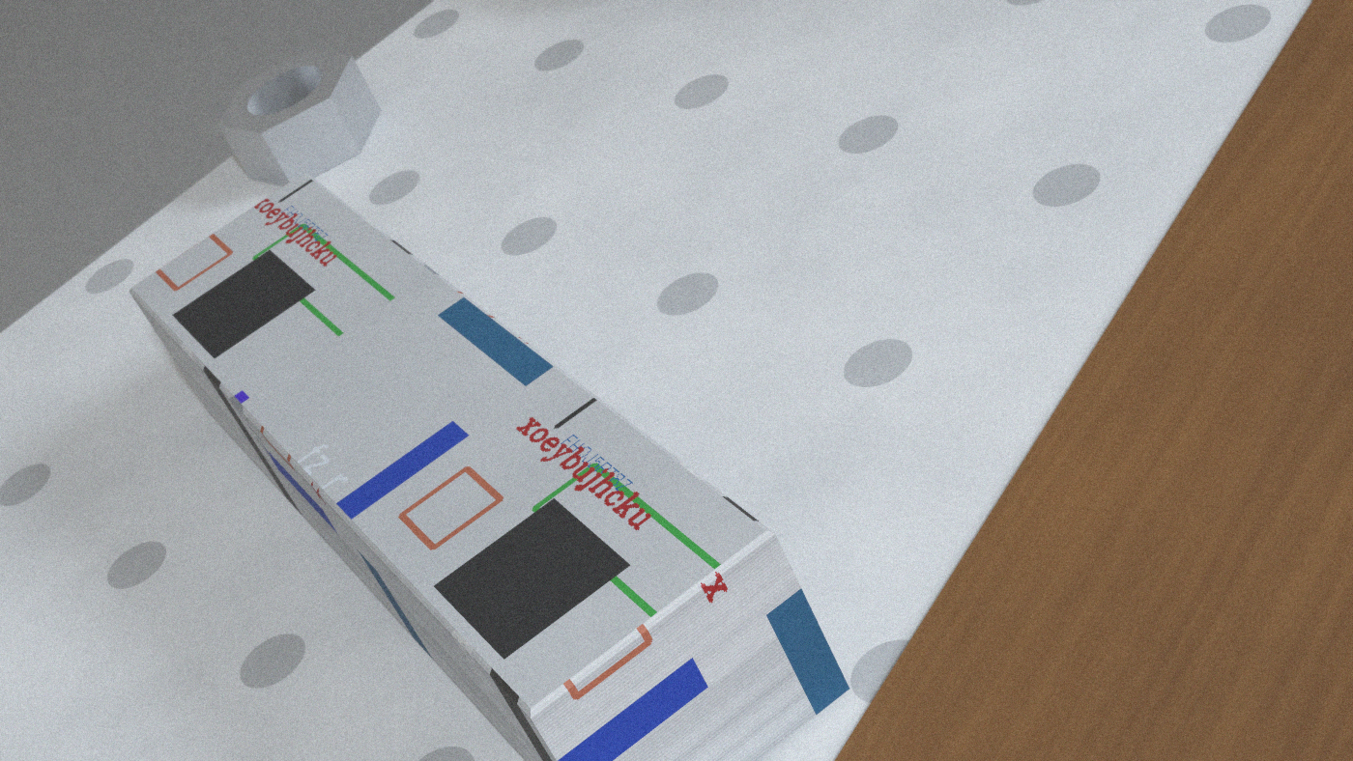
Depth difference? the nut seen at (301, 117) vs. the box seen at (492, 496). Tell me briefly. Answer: Approximately 7.1 in.
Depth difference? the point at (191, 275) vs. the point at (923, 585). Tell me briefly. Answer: Approximately 3.7 in.
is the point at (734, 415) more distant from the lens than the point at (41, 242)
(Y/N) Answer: N
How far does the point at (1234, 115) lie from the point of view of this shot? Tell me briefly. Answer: It's roughly 16.7 in from the lens.
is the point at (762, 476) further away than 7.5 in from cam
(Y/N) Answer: Y
